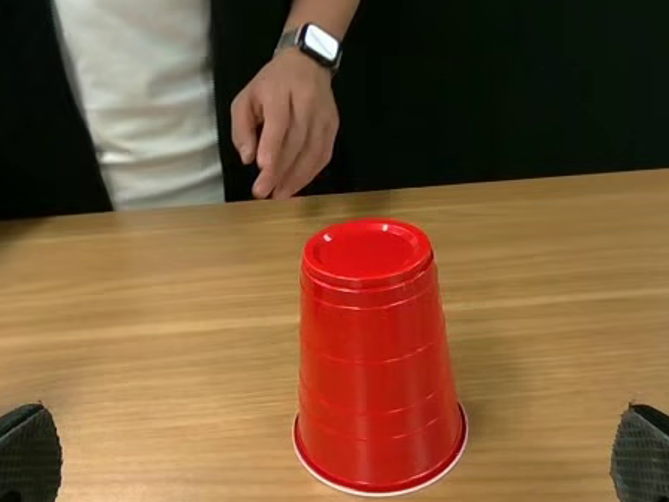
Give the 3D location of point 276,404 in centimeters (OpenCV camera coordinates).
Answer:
(-3.5, 9.2, 35.0)

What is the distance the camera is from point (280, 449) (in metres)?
0.318

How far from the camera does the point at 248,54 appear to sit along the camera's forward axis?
596 mm

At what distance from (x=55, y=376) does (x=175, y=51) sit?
13.96 inches

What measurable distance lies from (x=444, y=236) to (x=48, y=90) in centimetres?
43.8

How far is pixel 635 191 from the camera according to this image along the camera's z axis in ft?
1.847

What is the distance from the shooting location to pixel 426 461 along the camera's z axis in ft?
0.913

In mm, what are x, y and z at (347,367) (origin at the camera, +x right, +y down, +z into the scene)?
(6, 51, 257)

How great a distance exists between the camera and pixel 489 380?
35.0 cm

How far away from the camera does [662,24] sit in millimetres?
778

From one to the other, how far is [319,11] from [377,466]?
0.425 m

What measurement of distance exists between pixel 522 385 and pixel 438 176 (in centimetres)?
56.0

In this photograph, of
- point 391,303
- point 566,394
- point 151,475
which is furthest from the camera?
point 566,394

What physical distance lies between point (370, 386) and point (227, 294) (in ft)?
0.762

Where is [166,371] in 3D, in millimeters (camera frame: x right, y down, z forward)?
(-111, 80, 385)

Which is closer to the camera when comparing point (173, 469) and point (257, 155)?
point (173, 469)

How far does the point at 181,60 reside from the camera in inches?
23.48

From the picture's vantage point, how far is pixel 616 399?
12.84 inches

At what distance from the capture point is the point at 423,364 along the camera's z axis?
0.856ft

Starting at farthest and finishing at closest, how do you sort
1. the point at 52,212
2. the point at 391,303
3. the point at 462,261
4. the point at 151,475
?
the point at 52,212 > the point at 462,261 > the point at 151,475 > the point at 391,303

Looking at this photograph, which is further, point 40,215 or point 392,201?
point 40,215

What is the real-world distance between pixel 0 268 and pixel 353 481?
42.4 centimetres

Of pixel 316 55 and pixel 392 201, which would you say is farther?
pixel 392 201
